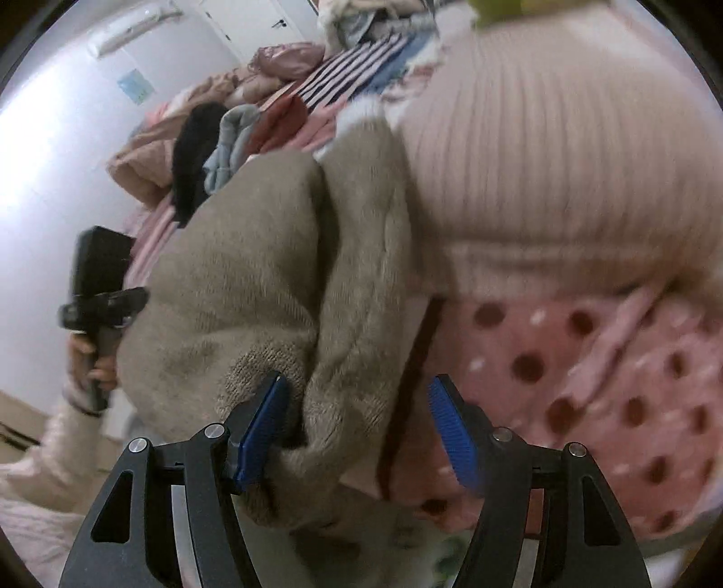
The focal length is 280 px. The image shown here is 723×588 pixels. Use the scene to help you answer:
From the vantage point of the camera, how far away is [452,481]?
0.13 meters

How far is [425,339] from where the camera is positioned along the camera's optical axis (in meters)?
0.17

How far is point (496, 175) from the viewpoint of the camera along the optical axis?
0.13 m

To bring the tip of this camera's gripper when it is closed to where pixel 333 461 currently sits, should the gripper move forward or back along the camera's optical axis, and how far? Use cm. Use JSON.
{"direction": "back", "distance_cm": 3.6}

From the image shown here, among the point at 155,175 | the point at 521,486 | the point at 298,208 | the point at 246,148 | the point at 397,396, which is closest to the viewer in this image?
the point at 521,486

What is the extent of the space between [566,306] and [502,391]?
66 mm

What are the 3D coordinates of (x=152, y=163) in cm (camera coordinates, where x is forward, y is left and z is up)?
(65.4, 68.0, 48.4)

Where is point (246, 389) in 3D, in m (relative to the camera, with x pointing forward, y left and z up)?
(0.101, 0.043, -0.033)

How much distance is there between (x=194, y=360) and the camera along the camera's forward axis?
115 millimetres

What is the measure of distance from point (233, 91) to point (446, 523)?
56.15 inches

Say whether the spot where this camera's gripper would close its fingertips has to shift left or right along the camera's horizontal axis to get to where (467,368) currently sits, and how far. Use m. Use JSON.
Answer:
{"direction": "right", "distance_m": 0.063}

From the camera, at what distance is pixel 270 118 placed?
34.5 cm

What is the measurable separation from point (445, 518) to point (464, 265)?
0.16 m

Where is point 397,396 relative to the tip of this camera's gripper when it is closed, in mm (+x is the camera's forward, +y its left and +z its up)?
(38, -25, -19)

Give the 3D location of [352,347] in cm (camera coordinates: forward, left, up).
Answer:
(11.5, 0.1, -1.6)

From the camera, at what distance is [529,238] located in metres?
0.13

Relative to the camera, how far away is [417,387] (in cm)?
16.2

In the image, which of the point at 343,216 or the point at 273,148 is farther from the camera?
the point at 273,148

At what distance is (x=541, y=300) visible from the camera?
0.14 m

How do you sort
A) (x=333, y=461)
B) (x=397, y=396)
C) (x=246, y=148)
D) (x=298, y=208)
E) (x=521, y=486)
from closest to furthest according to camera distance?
(x=521, y=486), (x=333, y=461), (x=298, y=208), (x=397, y=396), (x=246, y=148)

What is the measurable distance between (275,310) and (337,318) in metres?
0.03

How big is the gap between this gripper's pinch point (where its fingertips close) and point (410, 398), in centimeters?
4.9

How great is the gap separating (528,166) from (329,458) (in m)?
0.17

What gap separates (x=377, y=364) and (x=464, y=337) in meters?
0.07

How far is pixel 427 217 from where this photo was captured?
0.558 feet

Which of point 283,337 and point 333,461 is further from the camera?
point 283,337
